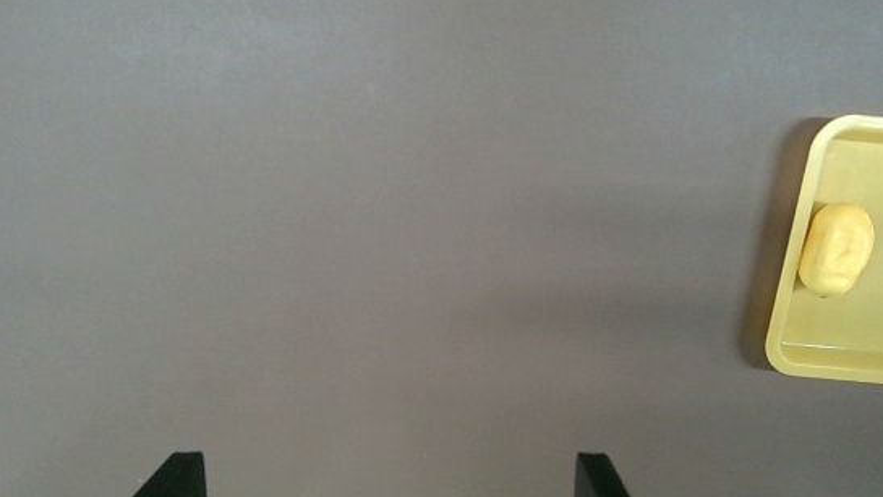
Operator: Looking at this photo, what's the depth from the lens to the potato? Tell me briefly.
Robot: Maybe 59.2 cm.
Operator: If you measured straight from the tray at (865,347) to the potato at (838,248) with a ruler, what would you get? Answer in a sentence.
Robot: My estimate is 13.6 cm.
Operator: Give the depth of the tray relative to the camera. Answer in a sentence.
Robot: The tray sits about 65.0 cm away.
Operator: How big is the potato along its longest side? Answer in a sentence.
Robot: It comes to about 9.2 cm.
